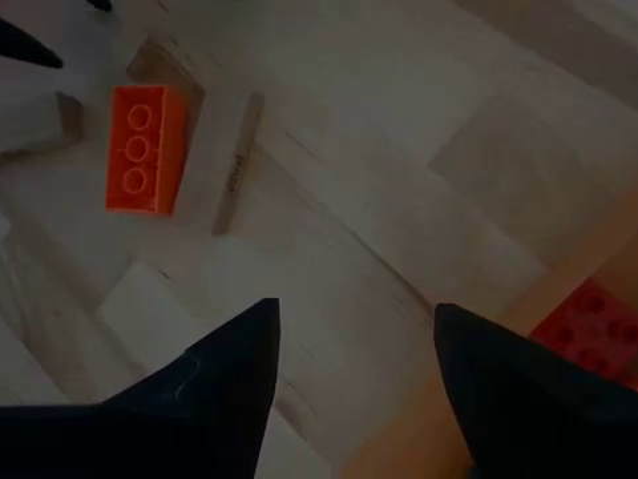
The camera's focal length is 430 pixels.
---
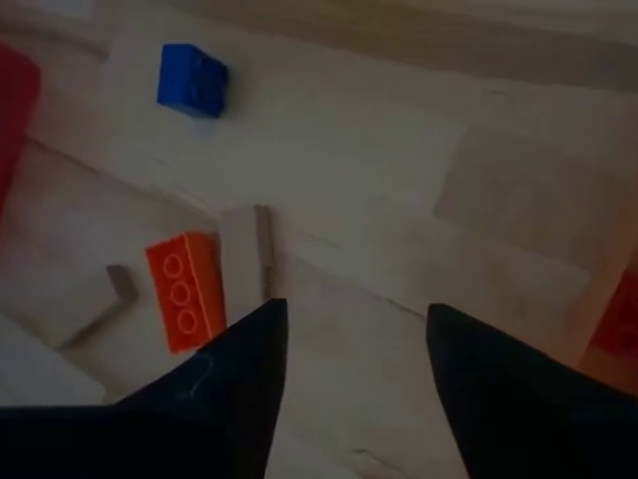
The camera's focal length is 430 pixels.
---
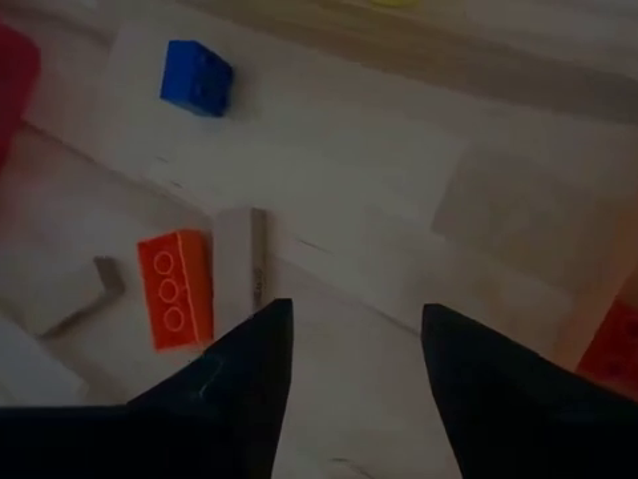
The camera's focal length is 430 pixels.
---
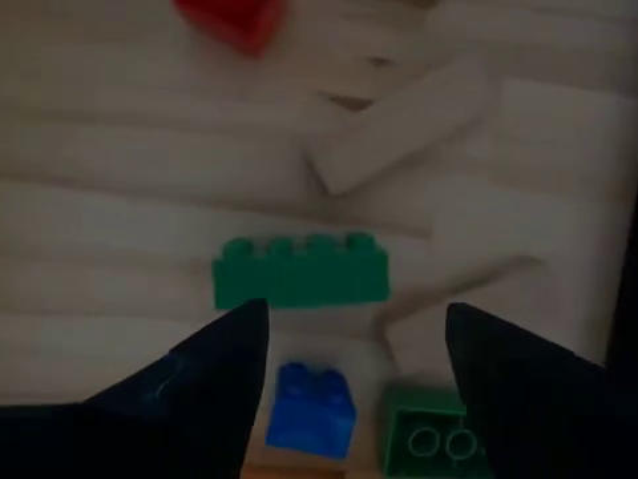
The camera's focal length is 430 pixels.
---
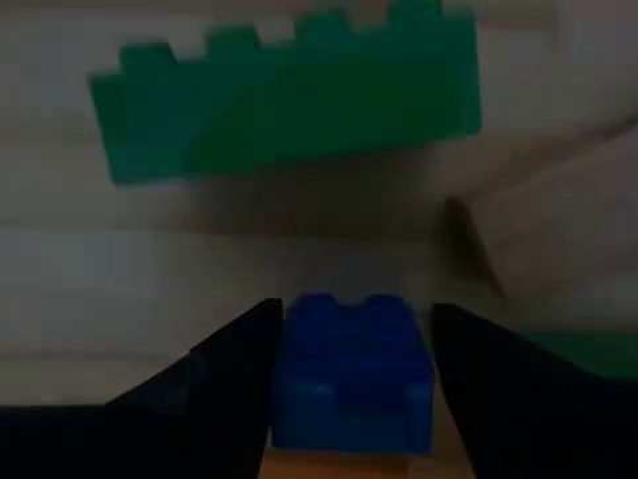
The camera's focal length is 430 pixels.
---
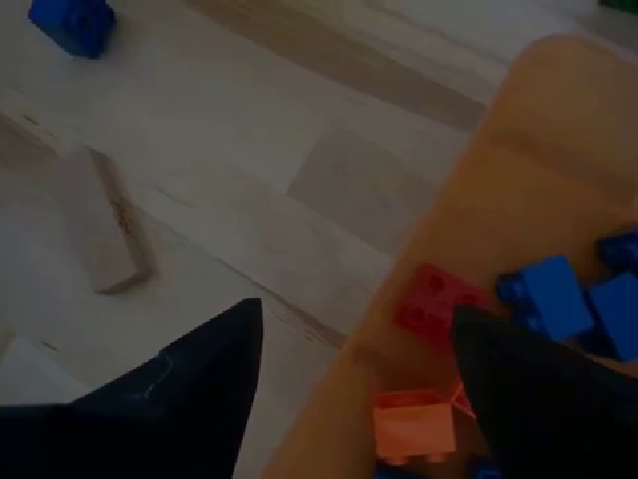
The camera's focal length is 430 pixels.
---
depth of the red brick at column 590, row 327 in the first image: 163 mm
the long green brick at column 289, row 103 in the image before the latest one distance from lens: 71 mm
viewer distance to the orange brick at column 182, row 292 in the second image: 242 mm
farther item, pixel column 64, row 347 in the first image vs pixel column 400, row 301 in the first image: pixel column 64, row 347 in the first image
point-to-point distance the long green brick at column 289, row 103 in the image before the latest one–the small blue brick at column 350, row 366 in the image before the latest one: 48 mm
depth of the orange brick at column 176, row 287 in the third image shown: 238 mm
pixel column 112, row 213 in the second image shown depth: 292 mm
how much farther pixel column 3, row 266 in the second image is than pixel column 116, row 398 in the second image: 48 mm
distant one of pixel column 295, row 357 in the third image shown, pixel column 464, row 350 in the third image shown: pixel column 295, row 357 in the third image shown
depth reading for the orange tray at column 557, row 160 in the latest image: 216 mm
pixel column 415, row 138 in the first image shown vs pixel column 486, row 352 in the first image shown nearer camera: pixel column 486, row 352 in the first image shown
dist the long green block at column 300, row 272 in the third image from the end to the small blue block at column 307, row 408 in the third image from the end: 53 mm
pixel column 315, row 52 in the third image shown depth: 235 mm
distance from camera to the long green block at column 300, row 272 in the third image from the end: 158 mm
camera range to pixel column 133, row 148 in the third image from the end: 179 mm
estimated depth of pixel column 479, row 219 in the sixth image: 216 mm
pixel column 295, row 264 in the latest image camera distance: 222 mm
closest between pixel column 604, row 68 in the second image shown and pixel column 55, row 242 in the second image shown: pixel column 604, row 68 in the second image shown
